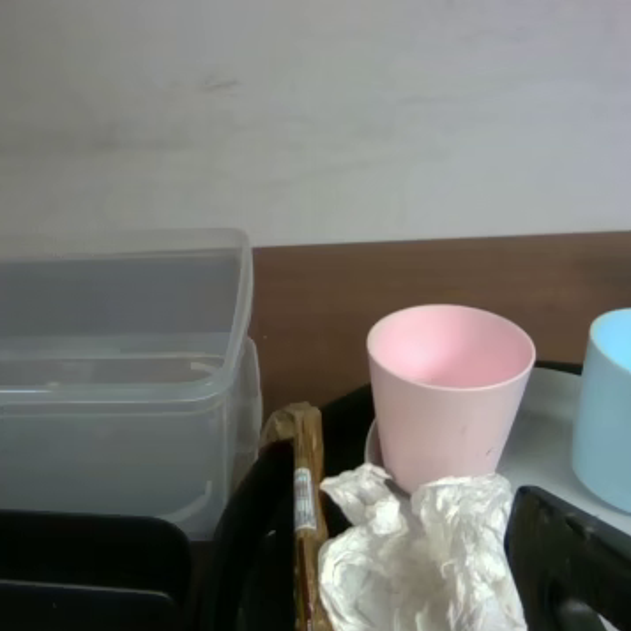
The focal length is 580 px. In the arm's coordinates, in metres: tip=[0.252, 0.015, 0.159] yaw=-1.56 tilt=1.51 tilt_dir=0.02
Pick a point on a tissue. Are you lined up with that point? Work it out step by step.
Tissue: pixel (419, 557)
Spot straight below the gripper: below the image
Gap right in the image: about 0.066 m
Gap up in the image: about 0.083 m
Image right, in the arm's axes = (cos(yaw), sin(yaw)) = (cos(-1.56), sin(-1.56)) = (0.011, -1.000)
Image up, in the arm's axes = (-sin(yaw), cos(yaw)) = (1.000, 0.011)
Move = gap right * image right + gap up * image up = 0.066 * (0.011, -1.000) + 0.083 * (1.000, 0.011) = (0.084, -0.065) m
New position = tip + move = (0.252, 0.015) + (0.084, -0.065) = (0.336, -0.050) m
Distance to move = sqrt(0.084^2 + (-0.065)^2) = 0.106 m
Lined up (within 0.02 m)? 0.106 >= 0.02, so no
